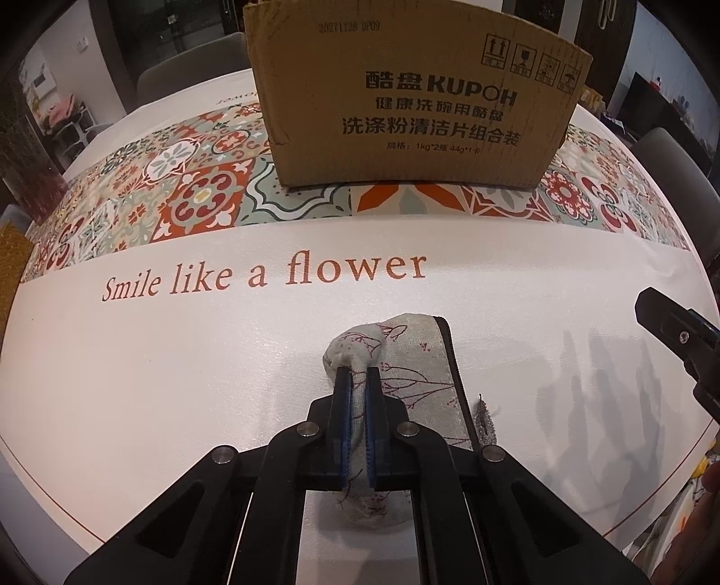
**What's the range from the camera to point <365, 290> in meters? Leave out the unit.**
0.168

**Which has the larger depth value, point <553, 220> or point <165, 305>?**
point <553, 220>

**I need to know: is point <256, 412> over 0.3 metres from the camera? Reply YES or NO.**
NO

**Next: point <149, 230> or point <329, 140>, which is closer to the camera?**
point <329, 140>

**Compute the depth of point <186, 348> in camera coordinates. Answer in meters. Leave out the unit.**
0.154

